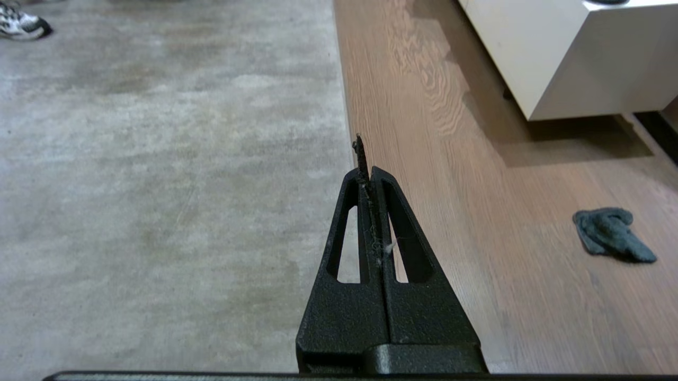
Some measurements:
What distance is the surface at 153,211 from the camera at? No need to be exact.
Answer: It's roughly 89 cm from the lens.
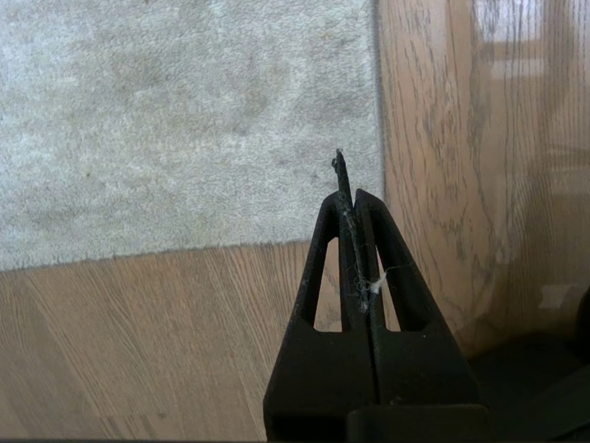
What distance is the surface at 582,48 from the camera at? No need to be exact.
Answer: It's roughly 40 cm from the lens.
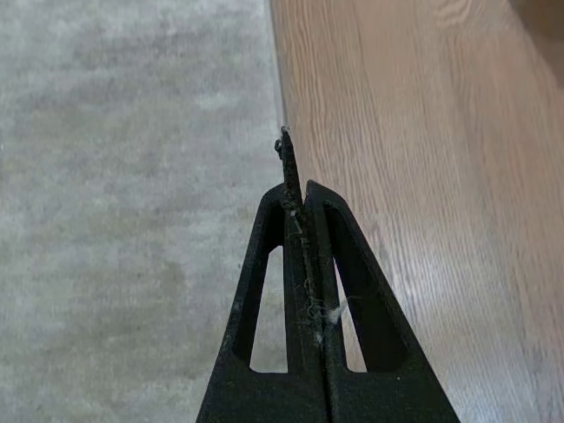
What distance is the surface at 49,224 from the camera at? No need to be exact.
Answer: It's roughly 77 cm from the lens.
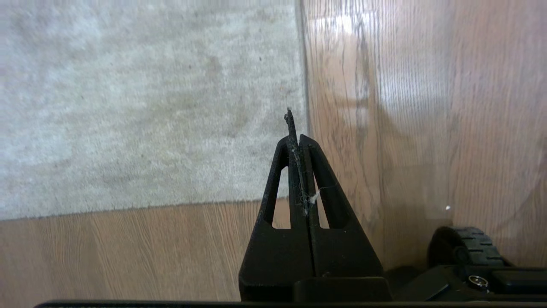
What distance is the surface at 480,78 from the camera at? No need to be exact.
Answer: It's roughly 51 cm from the lens.
